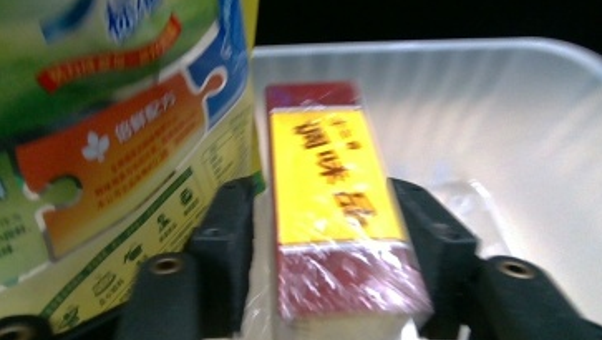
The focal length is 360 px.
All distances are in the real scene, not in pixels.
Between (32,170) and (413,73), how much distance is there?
6.15 inches

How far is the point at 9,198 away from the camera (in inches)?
2.73

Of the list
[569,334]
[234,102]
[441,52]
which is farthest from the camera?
[441,52]

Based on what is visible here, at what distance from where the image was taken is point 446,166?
0.720 ft

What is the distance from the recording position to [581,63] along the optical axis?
16.4 cm

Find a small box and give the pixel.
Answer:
(329,204)

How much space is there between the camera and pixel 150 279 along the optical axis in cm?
6.2

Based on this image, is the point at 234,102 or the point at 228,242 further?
the point at 234,102

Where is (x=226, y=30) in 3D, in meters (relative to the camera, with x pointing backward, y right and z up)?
(-0.105, -0.022, 0.041)

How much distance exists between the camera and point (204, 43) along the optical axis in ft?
0.32

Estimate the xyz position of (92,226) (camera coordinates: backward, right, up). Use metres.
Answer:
(-0.089, -0.054, -0.015)

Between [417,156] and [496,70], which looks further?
[417,156]

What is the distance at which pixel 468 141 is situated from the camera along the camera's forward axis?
20.7 centimetres

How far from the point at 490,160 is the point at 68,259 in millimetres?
215

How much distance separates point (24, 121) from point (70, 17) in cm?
2.2

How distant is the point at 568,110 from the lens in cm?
17.5

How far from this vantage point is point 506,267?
0.07m

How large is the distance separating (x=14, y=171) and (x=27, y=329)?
3.3 cm
